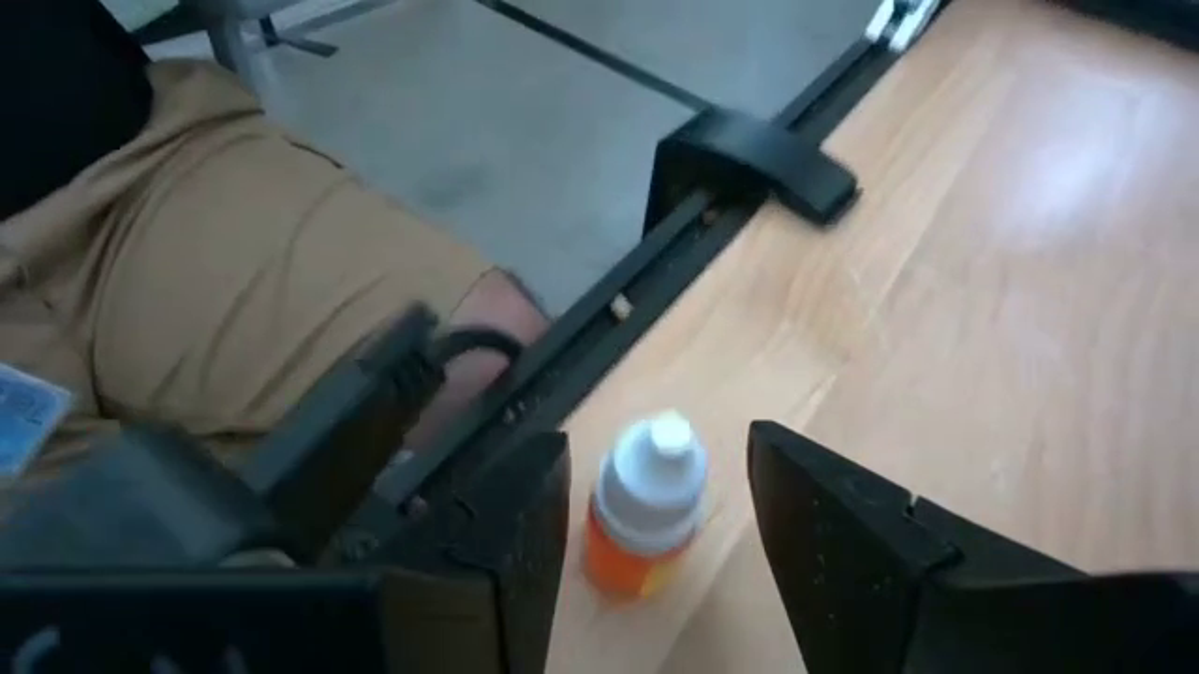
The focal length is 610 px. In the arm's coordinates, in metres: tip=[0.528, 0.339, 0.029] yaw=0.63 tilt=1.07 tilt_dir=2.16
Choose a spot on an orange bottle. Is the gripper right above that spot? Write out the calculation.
Orange bottle: pixel (643, 506)
Where the gripper would land: (644, 501)
Offset right in the picture ≈ -0.005 m
Offset up in the picture ≈ -0.019 m
Picture right, in the arm's axes = (cos(yaw), sin(yaw)) = (cos(0.63), sin(0.63)) = (0.808, 0.589)
Picture up, in the arm's axes = (-sin(yaw), cos(yaw)) = (-0.589, 0.808)
Move = offset right · picture right + offset up · picture up = -0.005 · (0.808, 0.589) + (-0.019) · (-0.589, 0.808) = (0.007, -0.018) m
Target = tip + move = (0.528, 0.339) + (0.007, -0.018) = (0.535, 0.321) m
Length of the move = √(0.007² + (-0.018)²) = 0.019 m
Lined up (within 0.02 m)? 0.019 < 0.02, so yes
